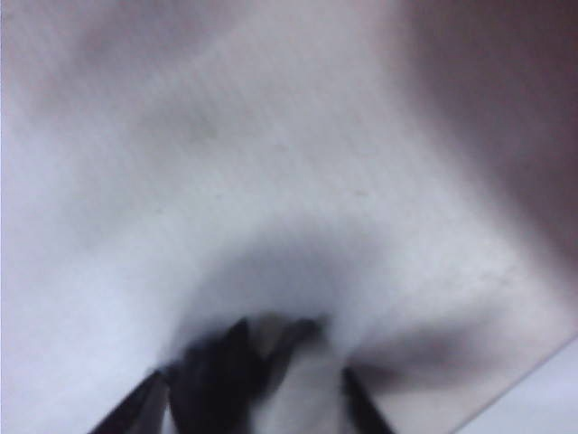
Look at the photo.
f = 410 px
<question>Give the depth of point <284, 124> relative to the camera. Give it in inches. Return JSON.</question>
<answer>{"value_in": 3.5}</answer>
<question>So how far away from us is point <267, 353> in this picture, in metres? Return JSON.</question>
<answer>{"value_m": 0.101}</answer>
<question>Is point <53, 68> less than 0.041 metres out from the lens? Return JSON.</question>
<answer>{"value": false}</answer>
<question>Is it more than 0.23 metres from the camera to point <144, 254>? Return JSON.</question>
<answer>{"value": false}</answer>
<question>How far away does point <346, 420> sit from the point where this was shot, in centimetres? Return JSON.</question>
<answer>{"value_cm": 9.4}</answer>
